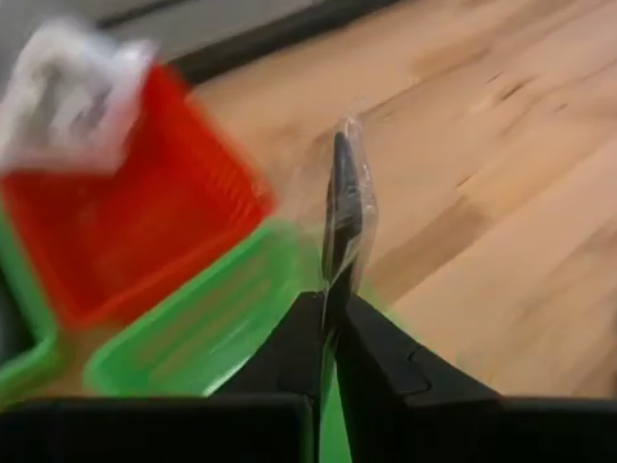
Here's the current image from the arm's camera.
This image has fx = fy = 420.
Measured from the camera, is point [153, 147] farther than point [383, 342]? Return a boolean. True
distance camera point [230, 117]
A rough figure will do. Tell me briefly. About 32cm.
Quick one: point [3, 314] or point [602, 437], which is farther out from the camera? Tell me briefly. Point [3, 314] sits farther back.
